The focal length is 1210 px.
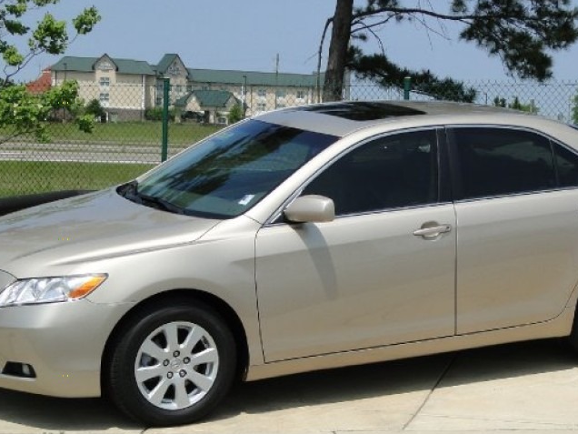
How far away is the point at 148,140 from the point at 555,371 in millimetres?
12523

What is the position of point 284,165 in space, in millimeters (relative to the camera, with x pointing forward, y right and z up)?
(6937, -23, 295)

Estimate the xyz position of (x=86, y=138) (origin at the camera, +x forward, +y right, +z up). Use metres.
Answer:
(19.31, -3.18, 1.23)

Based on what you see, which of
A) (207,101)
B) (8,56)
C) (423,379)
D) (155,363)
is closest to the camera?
(155,363)

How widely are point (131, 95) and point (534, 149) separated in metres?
12.0

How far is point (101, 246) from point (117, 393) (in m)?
0.76

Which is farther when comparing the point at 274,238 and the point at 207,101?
the point at 207,101

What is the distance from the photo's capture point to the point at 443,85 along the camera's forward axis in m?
16.8

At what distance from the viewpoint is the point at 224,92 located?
61.4 ft

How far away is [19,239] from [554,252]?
3.09 meters

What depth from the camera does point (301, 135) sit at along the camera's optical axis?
7.27 metres

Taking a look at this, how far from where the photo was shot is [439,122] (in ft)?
23.8

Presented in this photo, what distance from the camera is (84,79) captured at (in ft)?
63.7

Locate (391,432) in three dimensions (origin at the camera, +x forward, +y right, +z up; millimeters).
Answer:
(6319, 537, -1133)

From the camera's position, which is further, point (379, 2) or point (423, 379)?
point (379, 2)

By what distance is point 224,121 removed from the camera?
67.2 feet

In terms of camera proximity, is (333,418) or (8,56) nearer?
(333,418)

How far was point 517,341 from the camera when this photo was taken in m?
7.60

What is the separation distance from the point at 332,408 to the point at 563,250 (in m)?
1.70

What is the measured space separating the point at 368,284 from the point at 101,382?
5.07ft

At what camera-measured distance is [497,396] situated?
7.01 meters

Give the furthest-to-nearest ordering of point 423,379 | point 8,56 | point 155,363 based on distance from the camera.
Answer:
point 8,56 → point 423,379 → point 155,363

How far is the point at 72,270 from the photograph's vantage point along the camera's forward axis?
6153mm
